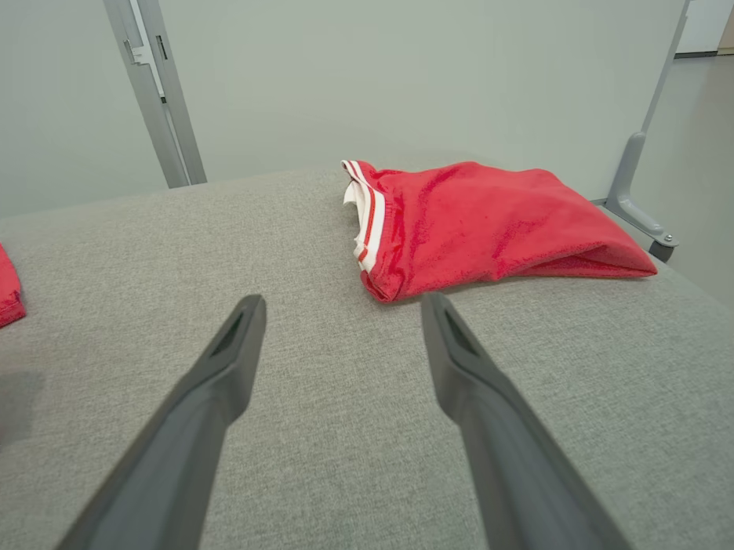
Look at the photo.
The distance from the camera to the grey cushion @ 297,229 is 331 mm.
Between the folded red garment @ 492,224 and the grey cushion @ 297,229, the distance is 156 mm.
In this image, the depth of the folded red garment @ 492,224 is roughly 284 mm.
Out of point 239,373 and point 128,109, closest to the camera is point 239,373.
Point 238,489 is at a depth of 169 mm.
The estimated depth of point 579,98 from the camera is 840 mm.
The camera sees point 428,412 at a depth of 202 mm.
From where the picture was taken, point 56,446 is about 174 mm away.
